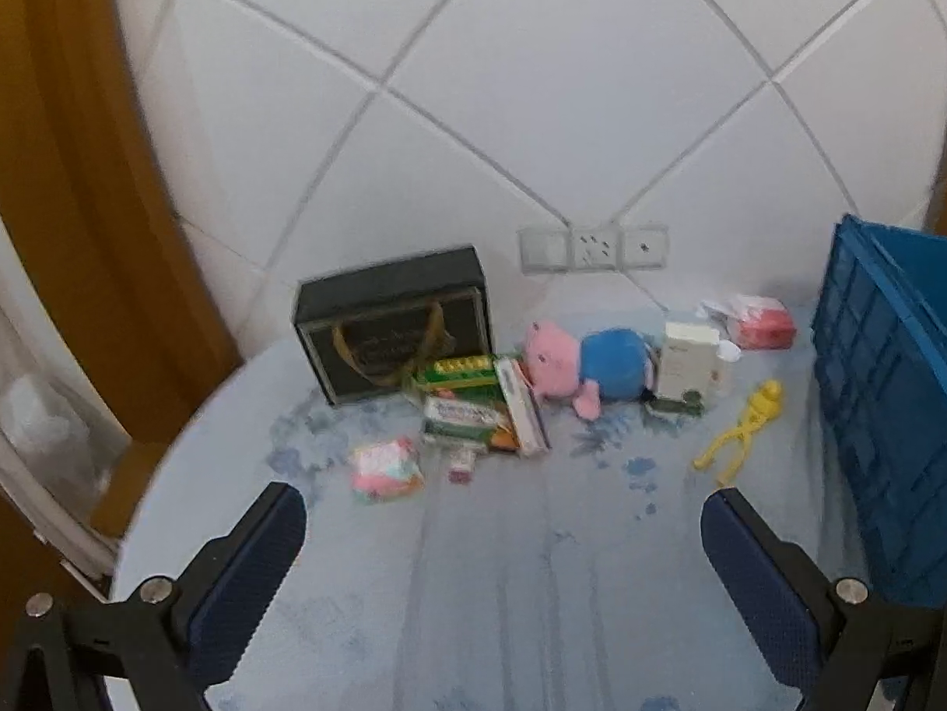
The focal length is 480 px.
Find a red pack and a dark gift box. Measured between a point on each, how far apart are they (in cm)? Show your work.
Red pack: at (762, 322), depth ≈ 72.5 cm
Dark gift box: at (394, 322), depth ≈ 66.5 cm
Difference in the image plane ≈ 59.4 cm
Depth difference = 72.5 - 66.5 = 6.0 cm
Straight-line distance = √(difference in the image plane² + depth difference²) = √(59.4² + 6.0²) = 59.7 cm
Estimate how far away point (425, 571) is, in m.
0.53
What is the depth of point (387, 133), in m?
0.67
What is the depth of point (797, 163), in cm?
65.4
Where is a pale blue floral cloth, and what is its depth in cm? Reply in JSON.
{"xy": [499, 601], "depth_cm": 49.1}
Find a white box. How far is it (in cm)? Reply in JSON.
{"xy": [686, 360], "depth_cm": 60.5}
